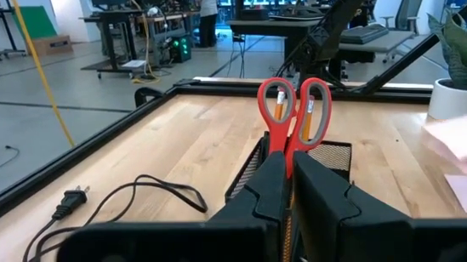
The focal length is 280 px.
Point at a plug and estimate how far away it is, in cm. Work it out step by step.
Position in the image: (75, 198)
Opposite edges: (52, 215), (88, 186)
Span in the image = sqrt((88 - 52)^2 + (215 - 186)^2) = 46 px
Physical span: about 5.7 cm
Distance from the camera = focal length * physical span / span in the image = 280 * 5.7 / 46 = 34.7 cm
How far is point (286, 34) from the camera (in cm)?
120.6
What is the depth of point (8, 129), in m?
2.519
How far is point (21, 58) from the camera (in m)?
5.100
